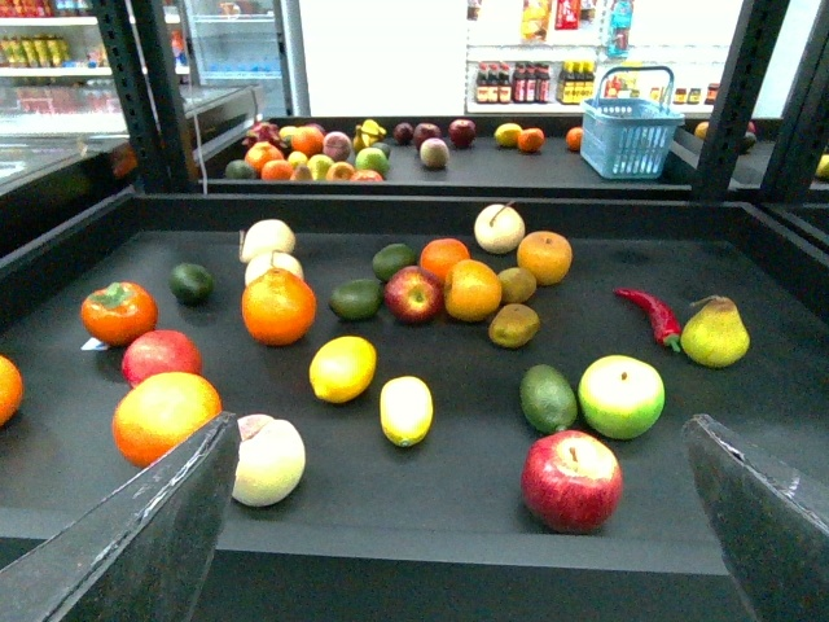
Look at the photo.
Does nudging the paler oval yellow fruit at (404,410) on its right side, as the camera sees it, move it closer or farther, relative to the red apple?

farther

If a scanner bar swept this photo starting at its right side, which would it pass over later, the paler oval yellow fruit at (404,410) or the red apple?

the paler oval yellow fruit

